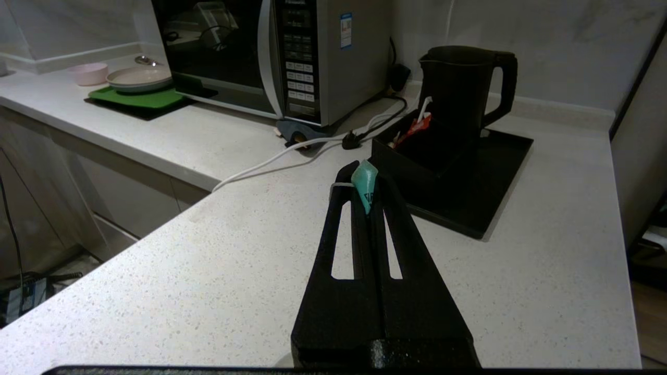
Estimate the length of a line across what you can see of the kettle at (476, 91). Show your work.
Physical size ~ 18.1 cm
Edges: (421, 91), (514, 91)
Size in pixels = 514 - 421 = 93 px
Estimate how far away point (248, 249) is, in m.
0.474
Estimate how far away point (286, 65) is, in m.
0.691
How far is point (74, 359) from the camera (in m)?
0.341
